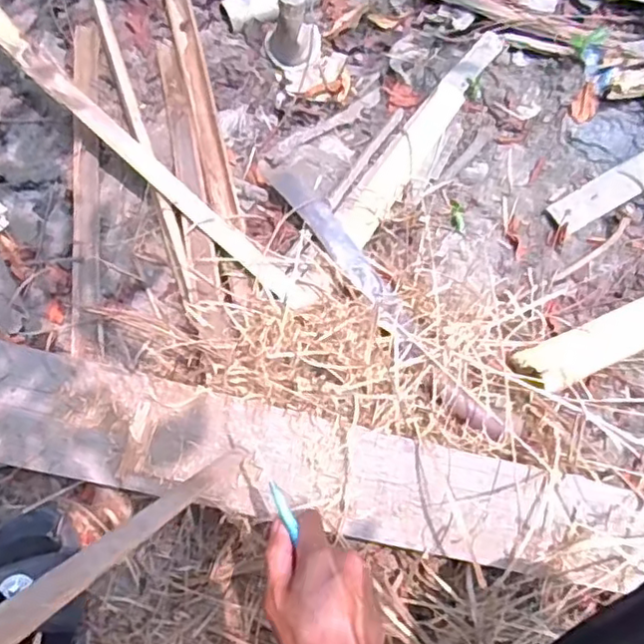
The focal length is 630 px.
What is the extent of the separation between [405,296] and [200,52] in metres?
0.443

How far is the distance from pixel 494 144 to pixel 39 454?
637 millimetres

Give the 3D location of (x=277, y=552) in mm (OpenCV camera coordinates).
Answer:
(-32, 165, 448)

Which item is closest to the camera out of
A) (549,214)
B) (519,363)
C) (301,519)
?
(301,519)

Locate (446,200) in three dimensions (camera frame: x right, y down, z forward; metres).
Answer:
(0.155, -0.151, 0.785)

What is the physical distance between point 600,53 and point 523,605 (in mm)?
692

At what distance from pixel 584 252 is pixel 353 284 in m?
0.298

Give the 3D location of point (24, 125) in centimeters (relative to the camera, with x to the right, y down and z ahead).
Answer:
(-38.9, -25.7, 82.2)

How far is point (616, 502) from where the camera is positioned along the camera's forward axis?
592 millimetres

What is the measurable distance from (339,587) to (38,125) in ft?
2.297

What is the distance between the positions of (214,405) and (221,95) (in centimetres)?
46.5

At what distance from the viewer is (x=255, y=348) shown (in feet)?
2.091

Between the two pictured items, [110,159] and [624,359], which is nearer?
[624,359]

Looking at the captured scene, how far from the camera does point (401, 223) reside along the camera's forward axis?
773 mm

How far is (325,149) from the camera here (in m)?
0.802

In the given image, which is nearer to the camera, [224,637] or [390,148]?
[224,637]

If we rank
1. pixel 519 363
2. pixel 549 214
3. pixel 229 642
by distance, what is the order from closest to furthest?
1. pixel 229 642
2. pixel 519 363
3. pixel 549 214

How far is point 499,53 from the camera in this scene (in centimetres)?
84.7

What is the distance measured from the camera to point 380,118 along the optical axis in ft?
2.716

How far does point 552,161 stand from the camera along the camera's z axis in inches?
31.82

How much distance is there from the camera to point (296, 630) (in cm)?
41.2

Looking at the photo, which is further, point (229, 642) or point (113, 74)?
point (113, 74)

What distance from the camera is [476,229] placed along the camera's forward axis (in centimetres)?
78.5
